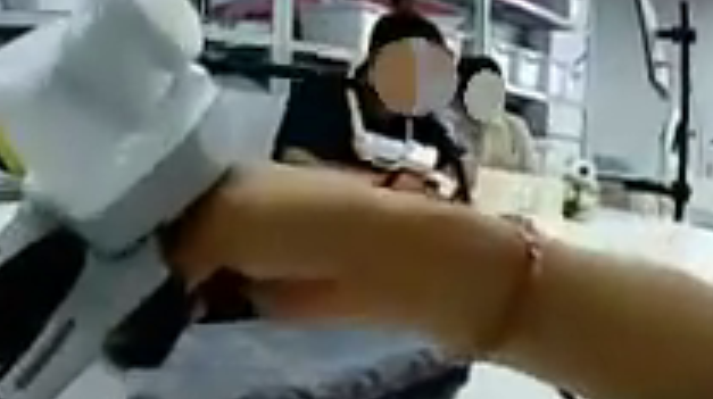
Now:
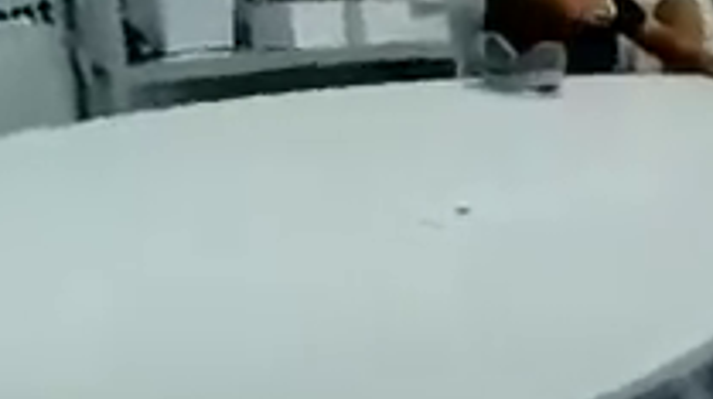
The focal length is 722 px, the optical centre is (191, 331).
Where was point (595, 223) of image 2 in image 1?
hidden
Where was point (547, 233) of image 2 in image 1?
hidden
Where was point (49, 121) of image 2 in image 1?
out of view
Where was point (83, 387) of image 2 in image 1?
out of view
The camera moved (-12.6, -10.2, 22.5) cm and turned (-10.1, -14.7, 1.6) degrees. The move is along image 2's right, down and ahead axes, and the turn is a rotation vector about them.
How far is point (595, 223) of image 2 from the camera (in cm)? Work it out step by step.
In image 1: hidden, so can't triangulate
Depth by eye ~ 45.6 cm
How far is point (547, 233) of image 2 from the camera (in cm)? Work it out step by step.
In image 1: hidden, so can't triangulate
Depth by eye ~ 44.2 cm
